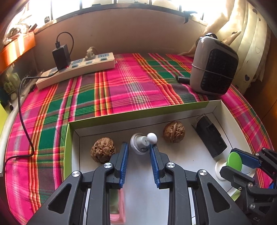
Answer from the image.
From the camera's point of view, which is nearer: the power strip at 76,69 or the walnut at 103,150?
walnut
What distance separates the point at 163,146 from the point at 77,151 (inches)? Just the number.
4.3
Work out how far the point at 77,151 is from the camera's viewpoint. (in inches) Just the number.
4.4
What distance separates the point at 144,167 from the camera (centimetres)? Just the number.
11.4
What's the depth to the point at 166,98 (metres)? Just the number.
0.192
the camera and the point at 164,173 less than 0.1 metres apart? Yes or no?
Yes.
